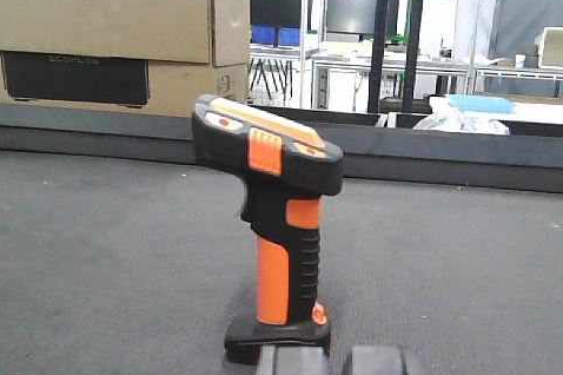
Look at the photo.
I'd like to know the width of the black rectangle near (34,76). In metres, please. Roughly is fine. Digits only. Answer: 0.07
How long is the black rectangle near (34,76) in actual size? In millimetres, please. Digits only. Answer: 239
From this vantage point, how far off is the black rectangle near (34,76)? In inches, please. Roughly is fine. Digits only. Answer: 38
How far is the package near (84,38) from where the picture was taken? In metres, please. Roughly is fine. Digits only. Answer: 0.94
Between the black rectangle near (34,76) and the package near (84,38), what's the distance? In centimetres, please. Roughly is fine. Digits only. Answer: 11
